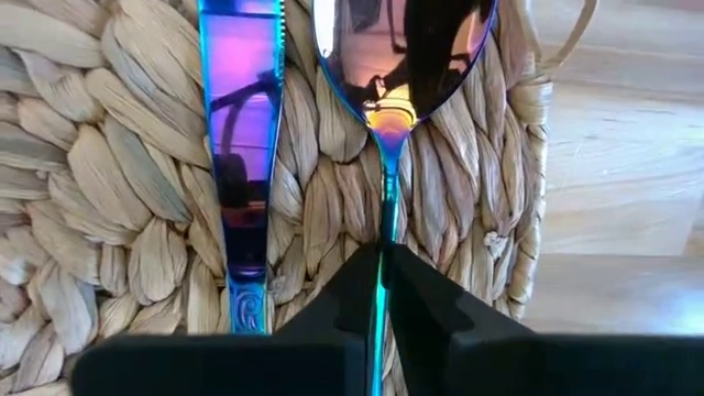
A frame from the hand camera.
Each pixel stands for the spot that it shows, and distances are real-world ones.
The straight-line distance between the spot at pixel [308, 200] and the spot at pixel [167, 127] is 4.2 centimetres.
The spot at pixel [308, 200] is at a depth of 10.4 centimetres.
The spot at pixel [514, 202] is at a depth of 11.2 centimetres.
